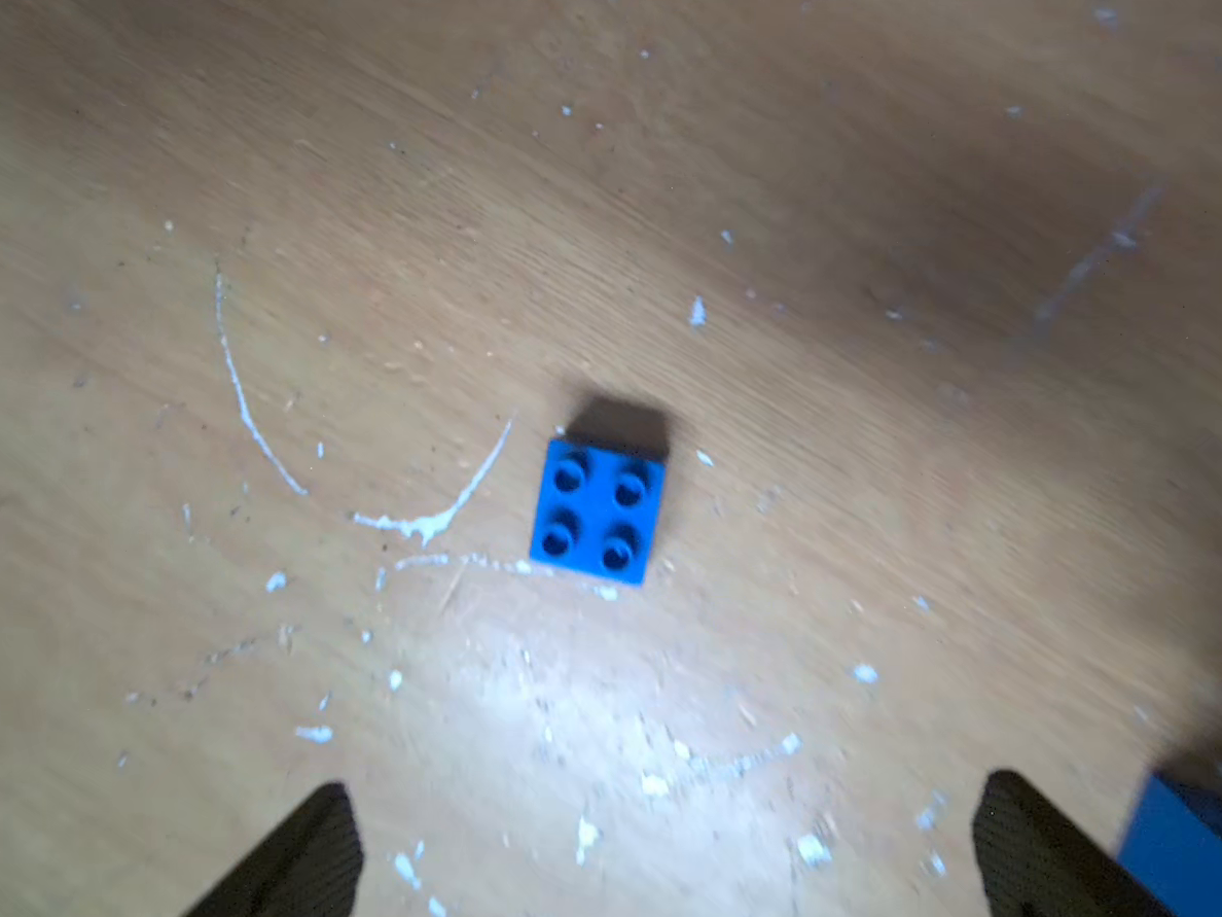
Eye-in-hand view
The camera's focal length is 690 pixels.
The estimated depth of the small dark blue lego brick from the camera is 17.8 centimeters.
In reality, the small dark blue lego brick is 3.1 centimeters wide.
